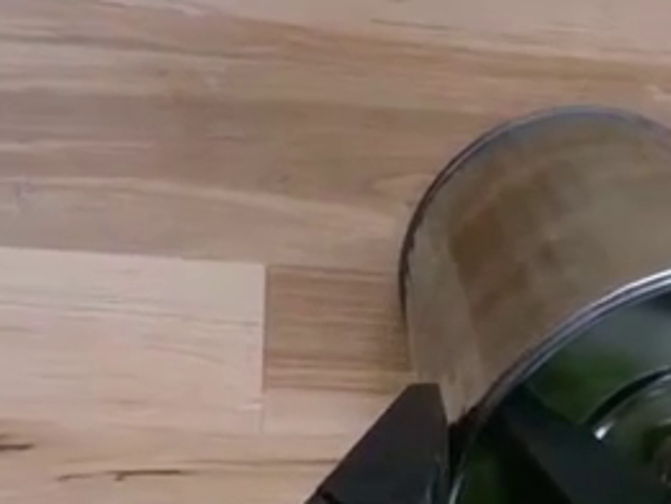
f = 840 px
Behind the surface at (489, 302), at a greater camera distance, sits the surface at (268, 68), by 4.7 centimeters.
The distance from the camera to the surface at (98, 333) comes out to 17.9 centimeters.
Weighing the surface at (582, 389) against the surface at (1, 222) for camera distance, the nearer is the surface at (582, 389).
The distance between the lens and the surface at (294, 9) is 15.6 centimeters.
